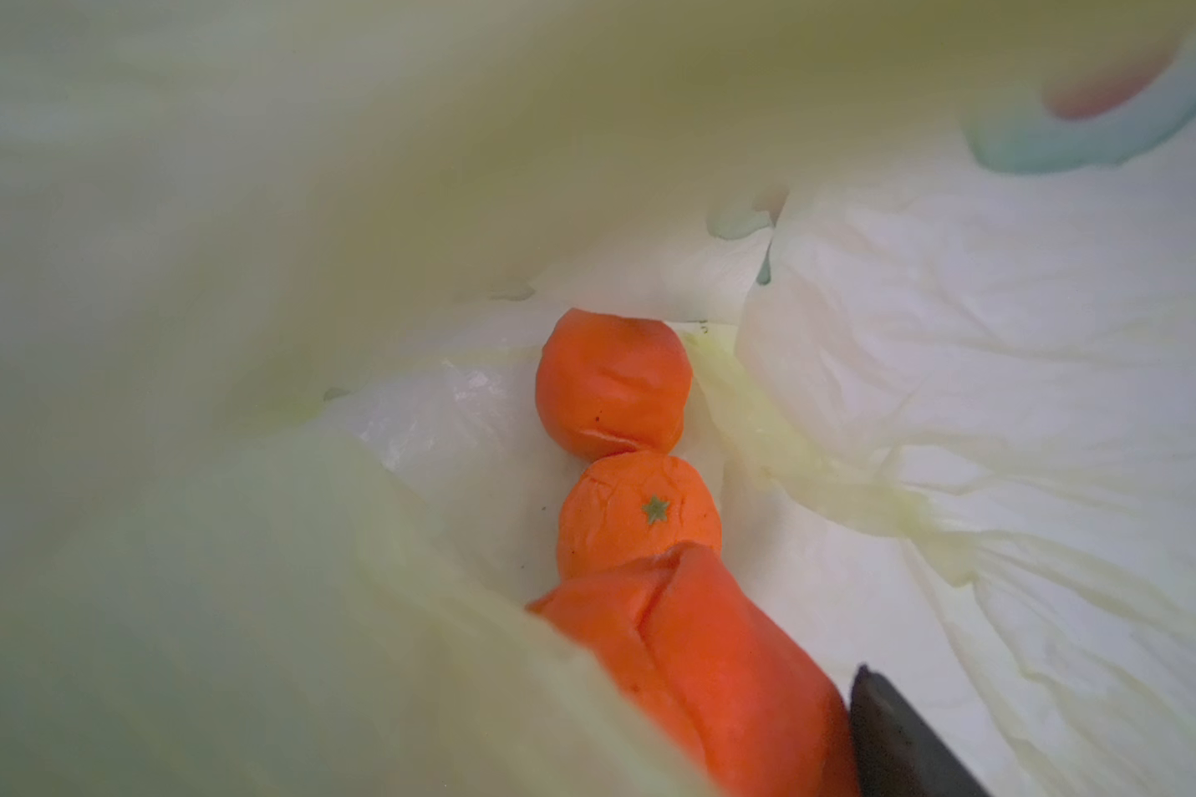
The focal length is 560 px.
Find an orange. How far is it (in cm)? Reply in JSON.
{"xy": [617, 369], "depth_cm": 21.3}
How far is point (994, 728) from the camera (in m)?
0.213
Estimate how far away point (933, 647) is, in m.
0.229
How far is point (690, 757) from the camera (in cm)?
7.2
